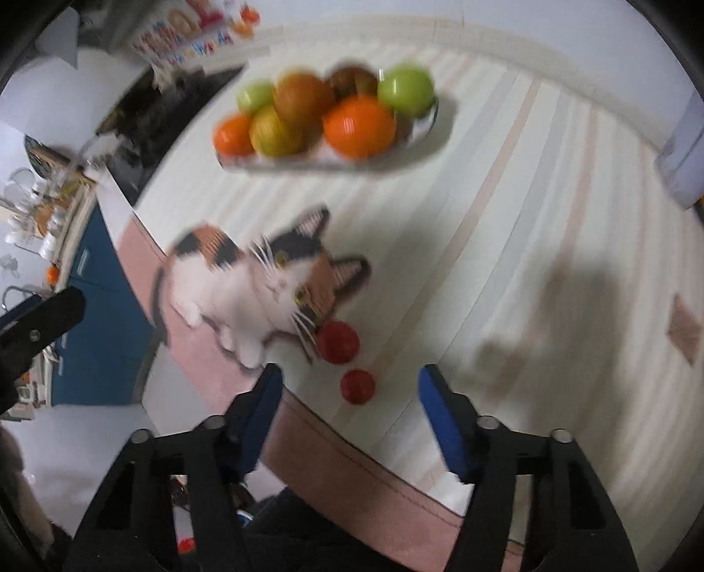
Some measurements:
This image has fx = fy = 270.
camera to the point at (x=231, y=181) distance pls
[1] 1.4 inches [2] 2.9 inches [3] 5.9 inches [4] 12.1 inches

4

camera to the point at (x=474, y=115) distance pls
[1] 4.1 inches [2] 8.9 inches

2

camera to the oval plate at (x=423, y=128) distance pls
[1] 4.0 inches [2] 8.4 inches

2

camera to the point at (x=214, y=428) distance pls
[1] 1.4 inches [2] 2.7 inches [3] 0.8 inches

2

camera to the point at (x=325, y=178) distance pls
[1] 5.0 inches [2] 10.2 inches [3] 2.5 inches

2

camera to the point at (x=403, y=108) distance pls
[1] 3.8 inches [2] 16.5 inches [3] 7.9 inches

3

